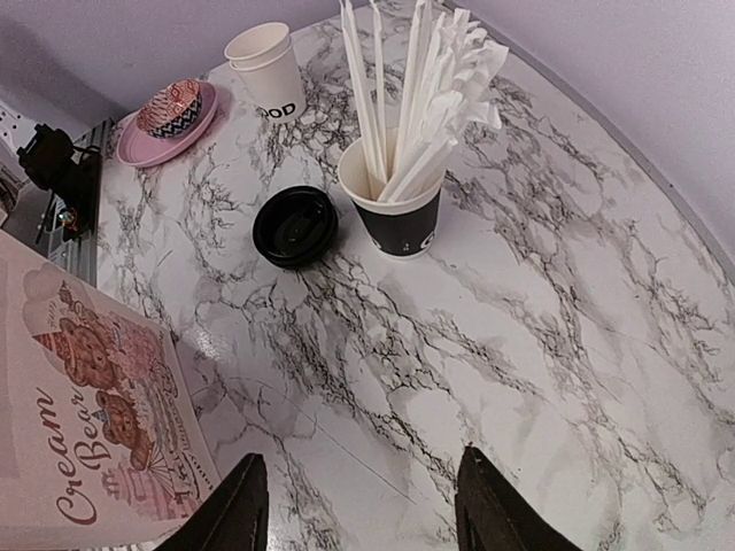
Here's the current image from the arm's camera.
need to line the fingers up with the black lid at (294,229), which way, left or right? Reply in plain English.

To reach the black lid at (294,229), the hand has to go left.

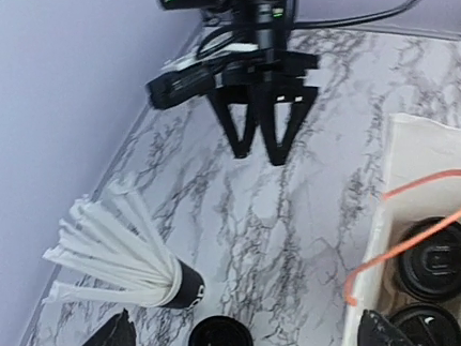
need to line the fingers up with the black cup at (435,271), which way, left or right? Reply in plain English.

To reach the black cup at (435,271), the hand has to go right.

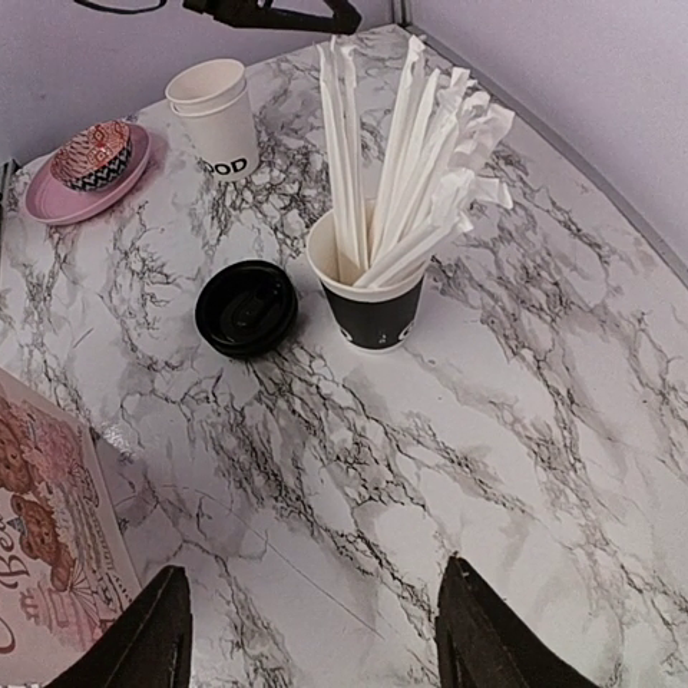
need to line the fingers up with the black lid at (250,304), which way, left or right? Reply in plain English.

To reach the black lid at (250,304), the hand has to go left.

